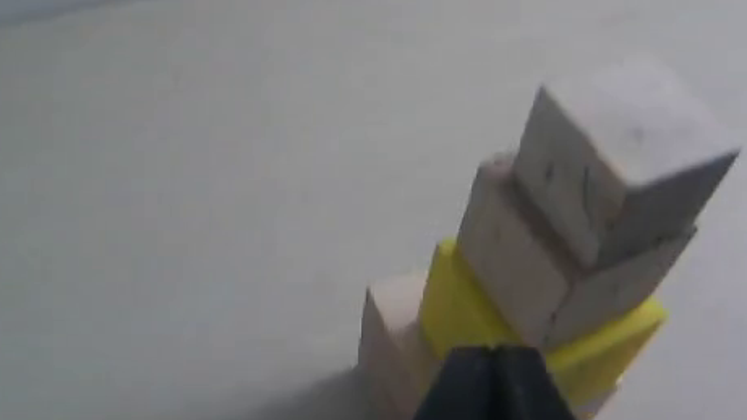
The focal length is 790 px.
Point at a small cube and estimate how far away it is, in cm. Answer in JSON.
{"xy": [621, 158], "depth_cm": 18.9}
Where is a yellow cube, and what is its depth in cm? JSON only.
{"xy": [459, 315], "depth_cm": 26.9}
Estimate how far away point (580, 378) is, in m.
0.284
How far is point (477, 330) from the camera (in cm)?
26.0
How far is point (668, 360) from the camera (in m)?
0.421
